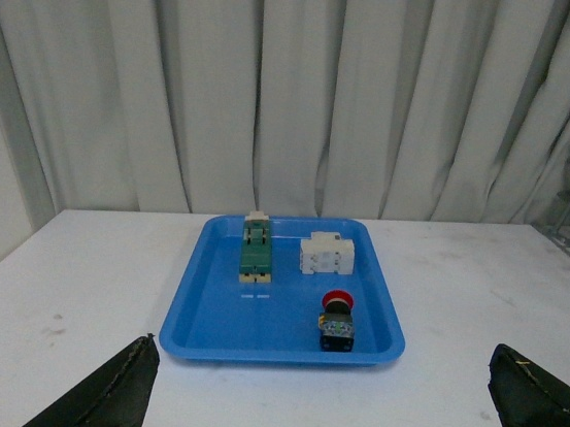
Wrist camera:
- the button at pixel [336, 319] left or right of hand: Right.
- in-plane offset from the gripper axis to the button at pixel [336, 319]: 2.1 inches to the right and 8.7 inches down.
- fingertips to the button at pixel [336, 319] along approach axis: 11.1 inches.
